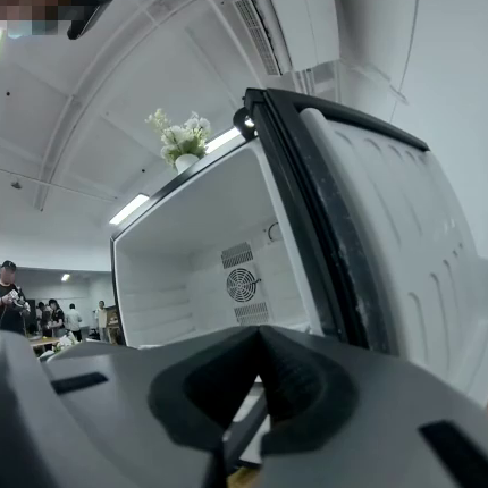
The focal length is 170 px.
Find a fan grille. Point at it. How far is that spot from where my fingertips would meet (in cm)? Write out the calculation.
Where the fingertips would meet: at (251, 317), depth ~ 10.7 cm
Fan grille: at (241, 280), depth ~ 39.6 cm
Forward = object depth - fingertip depth = 39.6 - 10.7 = 28.9 cm
Right of the fingertips ~ -4.2 cm
Down from the fingertips ~ 5.0 cm
Straight-line distance = sqrt(forward**2 + right**2 + down**2) = sqrt(28.9**2 + (-4.2)**2 + 5.0**2) = 29.6 cm
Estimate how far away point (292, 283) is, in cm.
35.3
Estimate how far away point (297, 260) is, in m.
0.15
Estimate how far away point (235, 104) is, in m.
2.06
